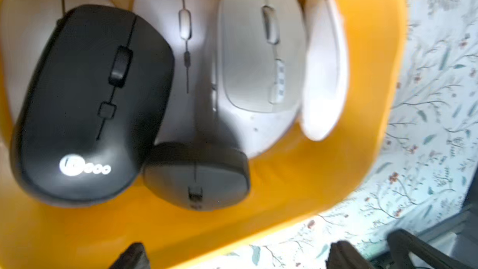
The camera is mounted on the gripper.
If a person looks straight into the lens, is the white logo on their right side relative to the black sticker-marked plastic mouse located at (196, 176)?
Yes.
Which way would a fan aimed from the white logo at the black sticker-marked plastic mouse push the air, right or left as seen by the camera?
Right.
